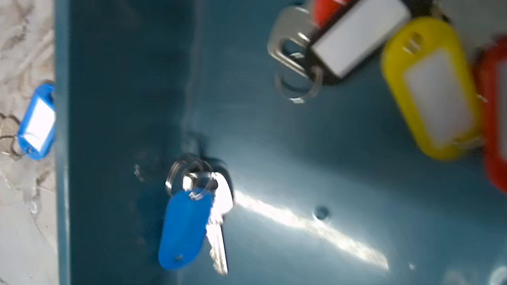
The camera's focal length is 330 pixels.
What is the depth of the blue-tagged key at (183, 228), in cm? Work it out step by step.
True size ≈ 2.0 cm
Endpoints: (164, 224), (205, 234)
Size in the image = √((205 − 164)² + (234 − 224)²) = 42 px
Distance = focal length × true size ÷ size in the image = 330 × 2.0 ÷ 42 = 15.7 cm
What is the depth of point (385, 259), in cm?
13.4
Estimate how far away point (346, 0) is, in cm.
11.2
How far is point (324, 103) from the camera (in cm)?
12.9
